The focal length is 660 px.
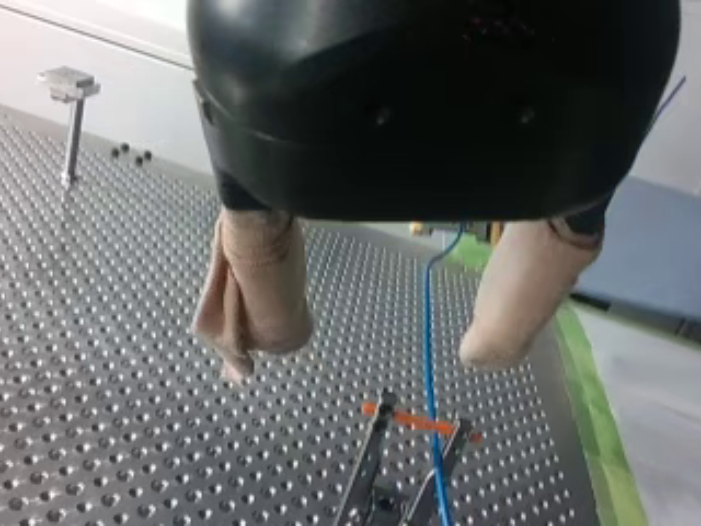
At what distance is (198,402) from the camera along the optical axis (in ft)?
1.494

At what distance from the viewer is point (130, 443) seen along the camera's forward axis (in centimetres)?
40.0

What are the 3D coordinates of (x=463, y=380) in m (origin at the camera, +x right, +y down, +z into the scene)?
(0.101, 0.105, 0.592)

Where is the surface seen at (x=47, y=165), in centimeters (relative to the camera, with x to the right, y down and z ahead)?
(-33.2, -10.7, 74.0)

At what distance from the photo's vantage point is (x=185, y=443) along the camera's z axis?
0.420 m

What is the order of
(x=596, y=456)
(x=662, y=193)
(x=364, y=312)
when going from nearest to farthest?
1. (x=596, y=456)
2. (x=364, y=312)
3. (x=662, y=193)

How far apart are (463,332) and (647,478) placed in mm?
217

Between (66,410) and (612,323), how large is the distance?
667mm

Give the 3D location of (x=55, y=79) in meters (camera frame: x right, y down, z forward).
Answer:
(-0.280, -0.174, 0.645)

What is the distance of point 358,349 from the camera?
58.6 cm

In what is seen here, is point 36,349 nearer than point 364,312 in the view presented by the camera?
Yes

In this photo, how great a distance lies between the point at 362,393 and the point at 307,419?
0.066 m

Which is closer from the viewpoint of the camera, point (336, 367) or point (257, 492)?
point (257, 492)

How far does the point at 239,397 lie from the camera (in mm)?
478

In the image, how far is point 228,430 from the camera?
440 millimetres

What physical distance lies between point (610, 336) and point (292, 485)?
1.718ft

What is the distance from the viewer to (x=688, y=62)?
1.396 m

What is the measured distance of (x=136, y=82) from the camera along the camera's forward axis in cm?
128.6

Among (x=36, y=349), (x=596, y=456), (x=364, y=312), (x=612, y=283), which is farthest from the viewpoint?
(x=612, y=283)

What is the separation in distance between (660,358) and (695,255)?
1.076 ft

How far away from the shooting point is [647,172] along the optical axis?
4.856ft

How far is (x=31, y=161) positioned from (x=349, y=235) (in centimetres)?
36.6

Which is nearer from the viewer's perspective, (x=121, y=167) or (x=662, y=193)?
(x=121, y=167)
